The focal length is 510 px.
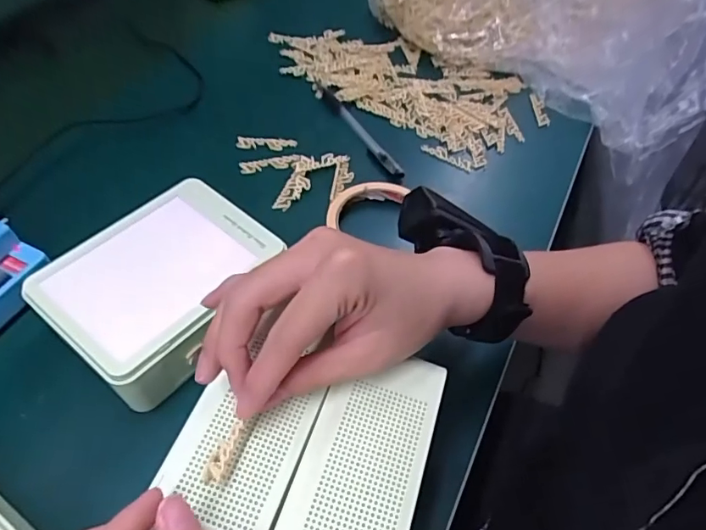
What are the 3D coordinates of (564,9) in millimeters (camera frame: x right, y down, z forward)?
(255, -306, 604)

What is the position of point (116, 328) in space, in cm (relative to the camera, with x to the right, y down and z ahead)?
(-14.1, 3.8, 31.4)

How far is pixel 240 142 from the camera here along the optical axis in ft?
1.632

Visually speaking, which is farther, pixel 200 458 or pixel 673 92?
pixel 673 92

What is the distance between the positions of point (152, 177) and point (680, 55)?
59.8 cm

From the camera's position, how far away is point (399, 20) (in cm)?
61.3

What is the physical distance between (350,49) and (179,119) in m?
0.216

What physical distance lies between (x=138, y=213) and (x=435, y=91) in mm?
350

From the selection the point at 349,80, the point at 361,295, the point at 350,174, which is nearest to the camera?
the point at 361,295

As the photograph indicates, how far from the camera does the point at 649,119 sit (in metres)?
0.548

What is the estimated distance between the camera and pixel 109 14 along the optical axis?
0.594 metres

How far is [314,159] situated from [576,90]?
1.034 ft

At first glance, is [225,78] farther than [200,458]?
Yes

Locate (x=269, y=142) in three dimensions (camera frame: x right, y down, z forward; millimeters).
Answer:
(-80, -118, 500)

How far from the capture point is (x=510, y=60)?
0.586 m

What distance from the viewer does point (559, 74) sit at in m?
0.577

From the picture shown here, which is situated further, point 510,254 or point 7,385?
point 7,385

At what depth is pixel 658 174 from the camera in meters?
0.601

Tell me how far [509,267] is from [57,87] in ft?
1.660

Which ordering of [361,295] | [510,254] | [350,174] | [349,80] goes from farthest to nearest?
1. [349,80]
2. [350,174]
3. [510,254]
4. [361,295]

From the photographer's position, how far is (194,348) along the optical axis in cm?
33.5

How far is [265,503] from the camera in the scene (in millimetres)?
216

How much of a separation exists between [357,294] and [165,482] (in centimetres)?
11.3
